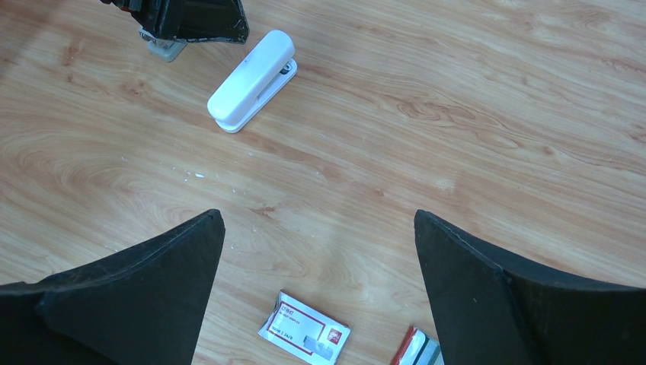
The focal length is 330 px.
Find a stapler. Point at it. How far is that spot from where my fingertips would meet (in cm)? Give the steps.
Where the fingertips would meet: at (306, 220), depth ≈ 14.9 cm
Stapler: at (265, 70), depth ≈ 30.2 cm
Forward = object depth - fingertip depth = 30.2 - 14.9 = 15.3 cm
Right of the fingertips ≈ -4.4 cm
Down from the fingertips ≈ -12.0 cm
Distance = √(forward² + right² + down²) = √(15.3² + (-4.4)² + (-12.0)²) = 19.9 cm
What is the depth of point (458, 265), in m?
0.10
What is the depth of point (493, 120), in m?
0.34
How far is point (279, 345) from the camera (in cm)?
26.7
